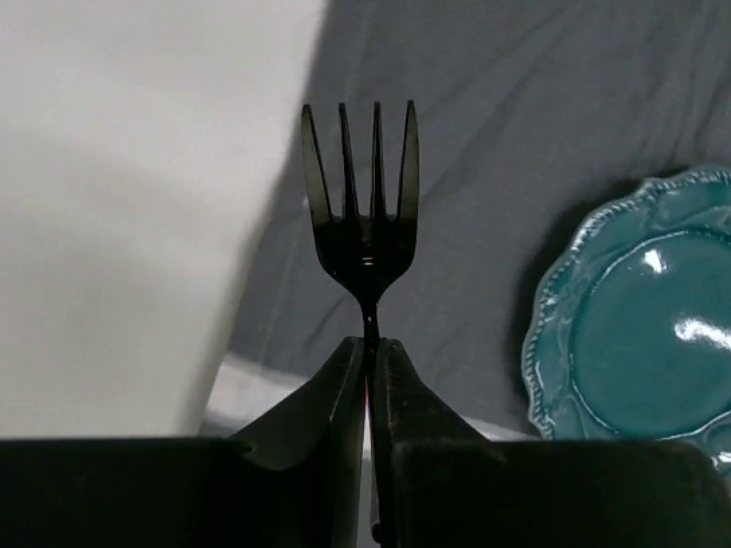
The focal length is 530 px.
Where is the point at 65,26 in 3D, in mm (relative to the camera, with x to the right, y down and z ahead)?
(-140, -116, 255)

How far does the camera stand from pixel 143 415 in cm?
29.8

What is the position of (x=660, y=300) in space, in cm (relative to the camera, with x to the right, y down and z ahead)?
(17.7, 1.6, 30.5)

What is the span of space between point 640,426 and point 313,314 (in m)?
0.220

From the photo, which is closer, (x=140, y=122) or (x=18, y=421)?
(x=140, y=122)

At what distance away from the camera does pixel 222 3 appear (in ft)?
0.848

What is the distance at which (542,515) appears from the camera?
3.0 centimetres

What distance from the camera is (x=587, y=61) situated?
0.273 meters

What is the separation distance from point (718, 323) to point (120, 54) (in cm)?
36.7

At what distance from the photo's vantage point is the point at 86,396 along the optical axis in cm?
29.3

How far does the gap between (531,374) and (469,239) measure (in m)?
0.084

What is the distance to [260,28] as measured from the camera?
262 millimetres

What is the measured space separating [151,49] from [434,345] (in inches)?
8.23

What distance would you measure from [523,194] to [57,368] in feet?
0.884

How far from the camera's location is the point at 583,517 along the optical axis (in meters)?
0.030

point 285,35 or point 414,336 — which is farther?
point 414,336

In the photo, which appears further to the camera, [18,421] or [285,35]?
[18,421]

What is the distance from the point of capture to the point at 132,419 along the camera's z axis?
0.978 ft

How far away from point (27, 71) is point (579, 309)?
1.017ft

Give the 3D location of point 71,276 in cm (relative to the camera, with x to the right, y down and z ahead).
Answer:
(-15.2, 0.1, 27.9)

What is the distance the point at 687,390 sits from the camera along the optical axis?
320 millimetres
